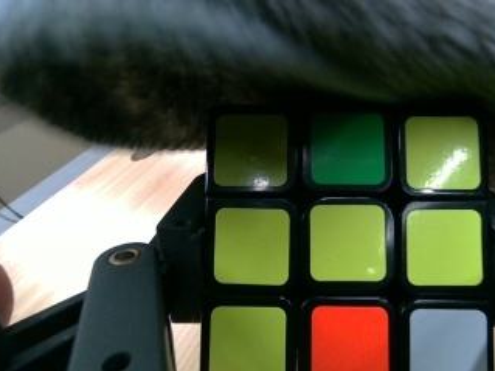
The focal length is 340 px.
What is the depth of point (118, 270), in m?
0.067
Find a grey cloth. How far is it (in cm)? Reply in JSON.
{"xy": [402, 53], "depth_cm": 7.3}
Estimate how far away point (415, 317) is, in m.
0.071
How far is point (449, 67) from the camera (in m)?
0.077
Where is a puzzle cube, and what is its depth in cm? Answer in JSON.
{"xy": [348, 239], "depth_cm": 7.4}
